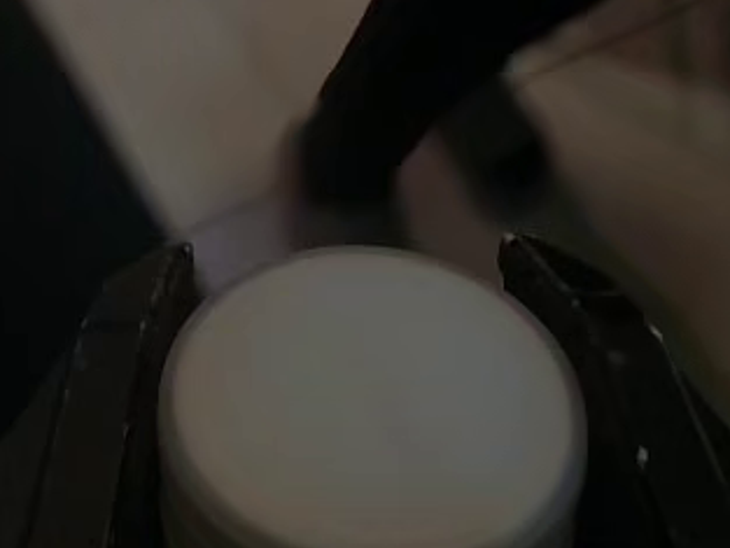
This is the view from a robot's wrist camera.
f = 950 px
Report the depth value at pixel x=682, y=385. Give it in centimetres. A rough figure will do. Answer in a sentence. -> Pixel x=682, y=385 appears at a camera distance of 8 cm.
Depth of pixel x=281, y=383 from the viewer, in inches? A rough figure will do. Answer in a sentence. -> The range from the camera to pixel x=281, y=383 is 3 in.
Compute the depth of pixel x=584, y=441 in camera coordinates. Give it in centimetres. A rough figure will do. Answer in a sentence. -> Relative to the camera, pixel x=584, y=441 sits at a depth of 8 cm.
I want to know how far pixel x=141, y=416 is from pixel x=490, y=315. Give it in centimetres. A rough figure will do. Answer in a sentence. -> Pixel x=141, y=416 and pixel x=490, y=315 are 3 cm apart.
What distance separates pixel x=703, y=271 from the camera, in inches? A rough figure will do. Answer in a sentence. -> The camera sees pixel x=703, y=271 at a depth of 33 in.
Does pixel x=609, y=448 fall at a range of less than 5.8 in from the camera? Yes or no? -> Yes.
